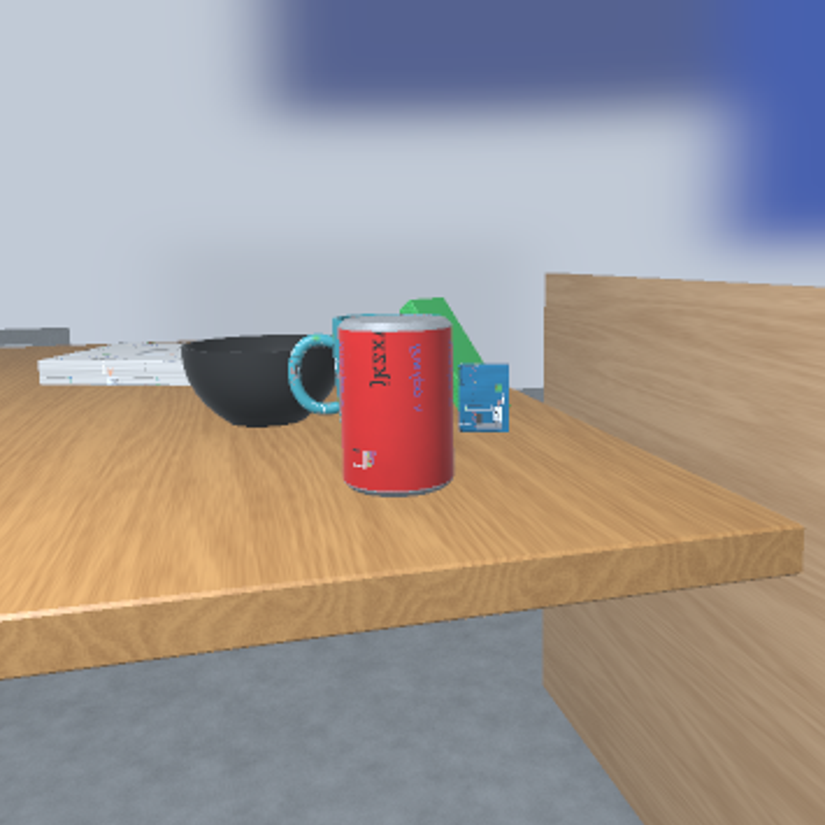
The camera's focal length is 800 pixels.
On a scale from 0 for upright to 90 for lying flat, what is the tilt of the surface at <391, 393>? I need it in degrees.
0
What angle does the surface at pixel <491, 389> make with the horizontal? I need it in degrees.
90
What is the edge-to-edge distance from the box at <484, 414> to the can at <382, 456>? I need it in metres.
0.118
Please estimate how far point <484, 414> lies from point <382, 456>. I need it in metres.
0.197
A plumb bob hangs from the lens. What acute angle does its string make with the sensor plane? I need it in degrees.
11
